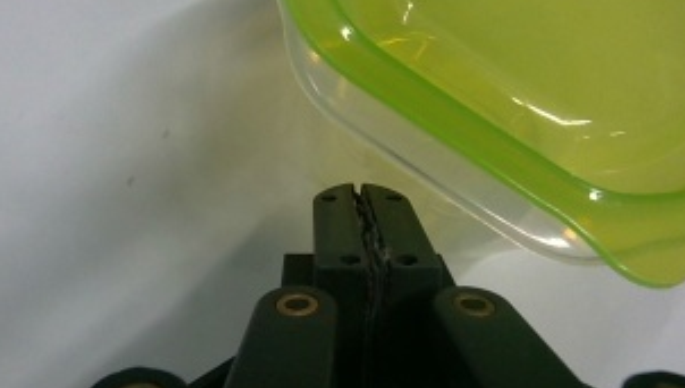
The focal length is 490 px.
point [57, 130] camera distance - 0.121 m
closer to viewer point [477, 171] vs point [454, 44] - Point [477, 171]
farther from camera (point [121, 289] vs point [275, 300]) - Point [121, 289]
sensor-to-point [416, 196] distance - 0.124 m
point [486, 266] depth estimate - 0.119 m
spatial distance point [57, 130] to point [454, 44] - 0.117 m
